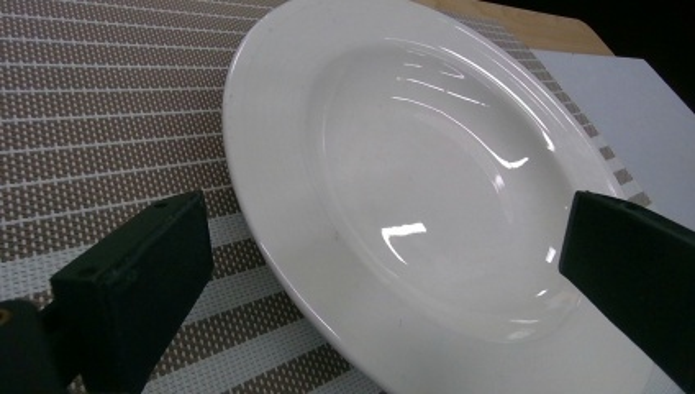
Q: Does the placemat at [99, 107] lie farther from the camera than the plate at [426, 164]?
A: no
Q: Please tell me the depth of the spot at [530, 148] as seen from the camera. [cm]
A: 20.9 centimeters
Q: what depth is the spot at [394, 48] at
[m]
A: 0.193 meters
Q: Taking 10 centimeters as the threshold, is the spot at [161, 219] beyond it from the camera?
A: no
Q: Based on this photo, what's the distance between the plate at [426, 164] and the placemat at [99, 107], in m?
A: 0.149 meters
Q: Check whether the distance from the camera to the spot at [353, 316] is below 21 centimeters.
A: yes
